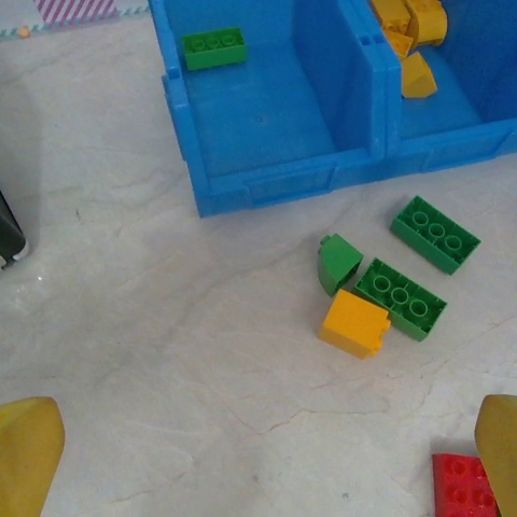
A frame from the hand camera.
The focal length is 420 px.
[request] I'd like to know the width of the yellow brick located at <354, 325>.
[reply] ~40mm
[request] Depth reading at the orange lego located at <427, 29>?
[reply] ~435mm
